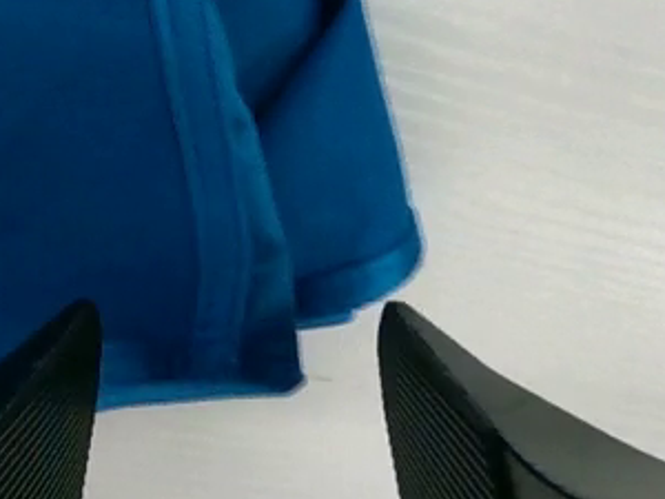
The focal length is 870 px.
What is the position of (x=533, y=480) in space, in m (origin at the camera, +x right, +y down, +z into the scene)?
(0.018, 0.021, 0.080)

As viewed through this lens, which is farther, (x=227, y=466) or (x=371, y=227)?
(x=227, y=466)

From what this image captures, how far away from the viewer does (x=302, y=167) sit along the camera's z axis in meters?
0.16

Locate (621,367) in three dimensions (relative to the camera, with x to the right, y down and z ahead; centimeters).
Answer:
(6.9, 2.8, 21.7)

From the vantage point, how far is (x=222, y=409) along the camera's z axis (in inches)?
7.93

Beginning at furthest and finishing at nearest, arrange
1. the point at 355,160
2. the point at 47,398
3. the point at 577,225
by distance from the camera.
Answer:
the point at 577,225 > the point at 355,160 > the point at 47,398

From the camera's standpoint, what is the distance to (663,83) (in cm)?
18.5

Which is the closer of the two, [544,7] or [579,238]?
[544,7]

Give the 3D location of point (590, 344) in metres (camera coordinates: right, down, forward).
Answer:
(0.061, 0.022, 0.212)

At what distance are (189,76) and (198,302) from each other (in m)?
0.04

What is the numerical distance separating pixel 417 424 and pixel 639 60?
0.10 m

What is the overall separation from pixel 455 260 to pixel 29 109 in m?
0.10

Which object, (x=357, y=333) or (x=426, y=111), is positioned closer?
(x=426, y=111)

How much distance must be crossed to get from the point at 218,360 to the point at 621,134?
0.322 ft

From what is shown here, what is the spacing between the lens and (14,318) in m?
0.16

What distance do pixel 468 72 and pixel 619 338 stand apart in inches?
3.10

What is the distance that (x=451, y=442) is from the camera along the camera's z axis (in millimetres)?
107

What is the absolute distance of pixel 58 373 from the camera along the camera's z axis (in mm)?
115

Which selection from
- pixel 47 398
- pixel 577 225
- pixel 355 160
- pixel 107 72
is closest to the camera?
pixel 47 398

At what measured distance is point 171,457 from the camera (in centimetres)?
20.5

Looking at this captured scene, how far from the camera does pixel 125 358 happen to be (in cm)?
15.6

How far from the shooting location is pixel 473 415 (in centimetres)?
9.9
